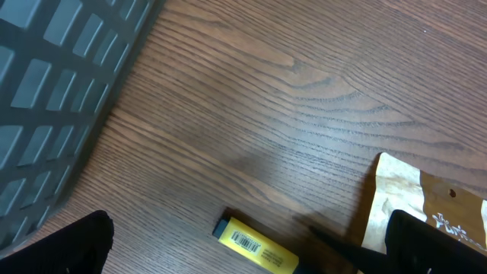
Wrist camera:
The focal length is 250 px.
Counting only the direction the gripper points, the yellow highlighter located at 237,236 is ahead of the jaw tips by 9.2 centimetres.
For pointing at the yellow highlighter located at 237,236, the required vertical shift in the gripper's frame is down.
